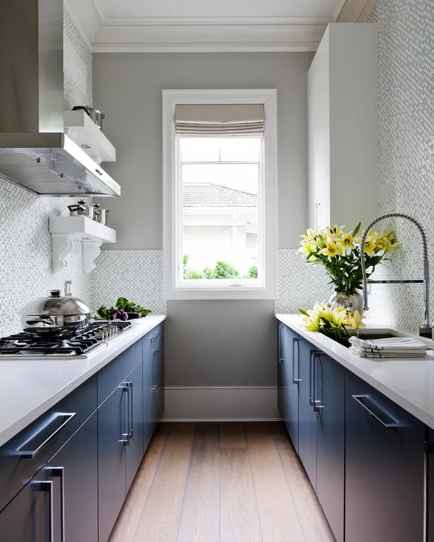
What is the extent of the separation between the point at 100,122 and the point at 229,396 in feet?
7.30

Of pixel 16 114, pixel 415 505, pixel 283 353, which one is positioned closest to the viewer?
pixel 415 505

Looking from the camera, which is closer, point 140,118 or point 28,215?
point 28,215

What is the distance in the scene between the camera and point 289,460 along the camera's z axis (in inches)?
105

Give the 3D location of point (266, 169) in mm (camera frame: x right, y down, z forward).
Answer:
(387, -798, 3389)

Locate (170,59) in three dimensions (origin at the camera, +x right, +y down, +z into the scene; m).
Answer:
(-0.36, -1.65, 3.38)

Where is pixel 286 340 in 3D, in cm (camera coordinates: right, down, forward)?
(46, 47, 291)

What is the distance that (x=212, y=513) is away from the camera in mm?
2062

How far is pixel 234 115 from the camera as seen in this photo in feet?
11.0

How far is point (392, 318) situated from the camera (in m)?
2.48

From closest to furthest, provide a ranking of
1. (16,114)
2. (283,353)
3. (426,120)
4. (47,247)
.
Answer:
1. (16,114)
2. (426,120)
3. (47,247)
4. (283,353)

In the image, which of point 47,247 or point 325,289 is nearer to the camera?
point 47,247

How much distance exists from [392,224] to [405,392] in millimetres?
1642

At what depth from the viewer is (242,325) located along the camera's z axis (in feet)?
11.1

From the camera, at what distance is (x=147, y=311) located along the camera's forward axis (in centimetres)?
317

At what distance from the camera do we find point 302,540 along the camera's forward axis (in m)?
1.84

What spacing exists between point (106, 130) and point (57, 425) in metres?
2.77

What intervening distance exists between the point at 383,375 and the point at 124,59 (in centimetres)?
313

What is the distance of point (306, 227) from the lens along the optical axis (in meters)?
3.37

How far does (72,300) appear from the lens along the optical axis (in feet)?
6.20

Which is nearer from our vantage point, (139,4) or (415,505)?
(415,505)

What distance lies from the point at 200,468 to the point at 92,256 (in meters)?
1.62

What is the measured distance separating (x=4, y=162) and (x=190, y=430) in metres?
2.27
